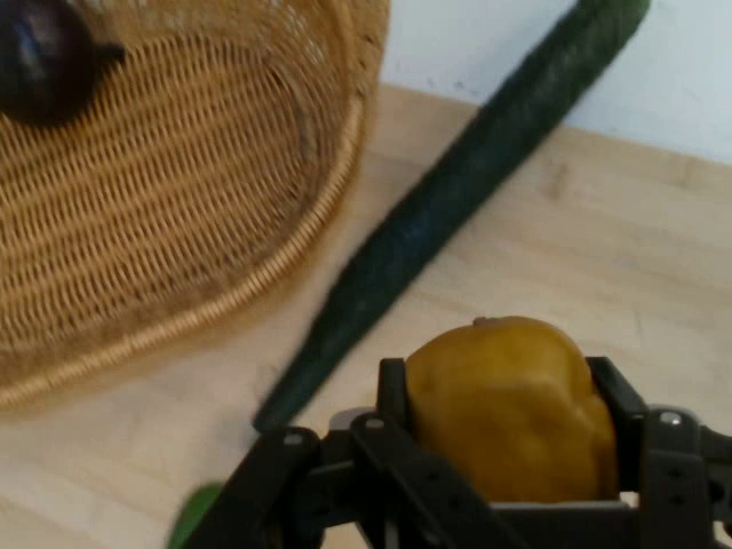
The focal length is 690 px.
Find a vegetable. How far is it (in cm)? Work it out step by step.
Location: (586, 40)
Edge pixels: (419, 184), (462, 222)
Span in pixels = √((462 - 419)² + (222 - 184)²) = 57 px
Real span ≈ 3.2 cm
Distance = focal length · real span / span in pixels = 690 · 3.2 / 57 = 38.7 cm
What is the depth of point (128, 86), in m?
0.445
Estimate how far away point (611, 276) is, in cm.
37.5
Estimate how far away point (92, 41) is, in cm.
40.8
